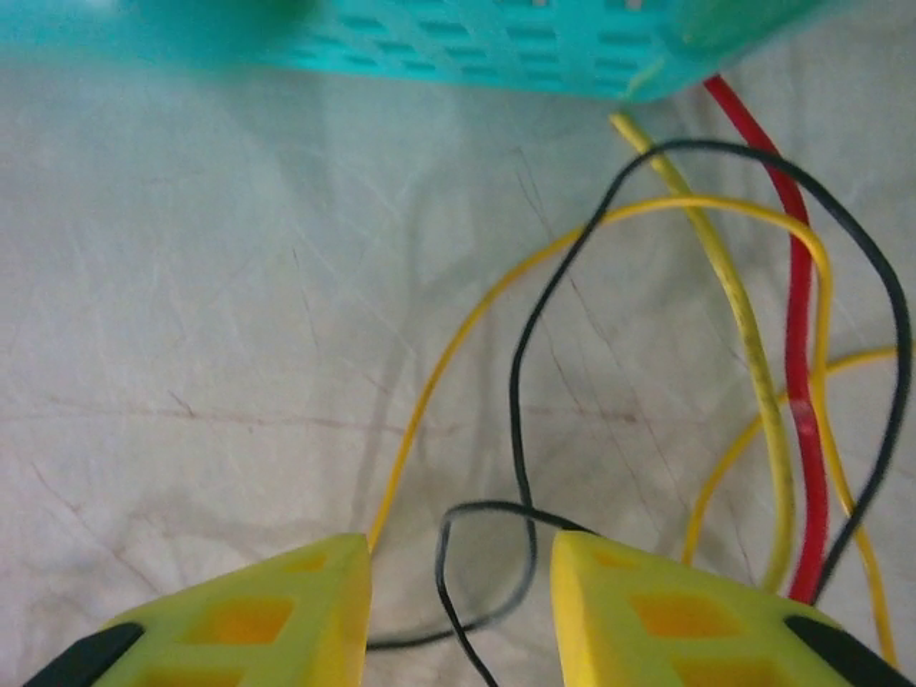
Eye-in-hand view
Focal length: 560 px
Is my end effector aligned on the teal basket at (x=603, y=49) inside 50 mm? no
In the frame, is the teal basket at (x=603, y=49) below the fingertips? no
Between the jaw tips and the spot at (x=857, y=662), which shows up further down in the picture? the spot at (x=857, y=662)
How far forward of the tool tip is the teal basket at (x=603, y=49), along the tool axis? 0.019 m
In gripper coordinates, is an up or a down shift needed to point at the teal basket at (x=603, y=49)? up
